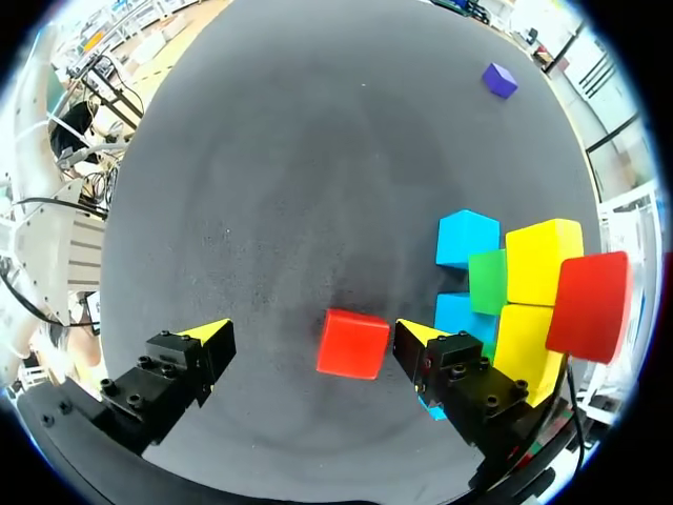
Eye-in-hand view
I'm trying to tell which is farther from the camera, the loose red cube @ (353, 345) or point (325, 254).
point (325, 254)

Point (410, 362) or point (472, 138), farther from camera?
point (472, 138)

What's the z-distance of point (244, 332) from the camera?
~4.9 inches

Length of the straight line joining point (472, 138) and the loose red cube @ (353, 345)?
~7.3 inches

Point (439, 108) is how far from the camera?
~5.8 inches

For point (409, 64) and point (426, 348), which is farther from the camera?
point (409, 64)

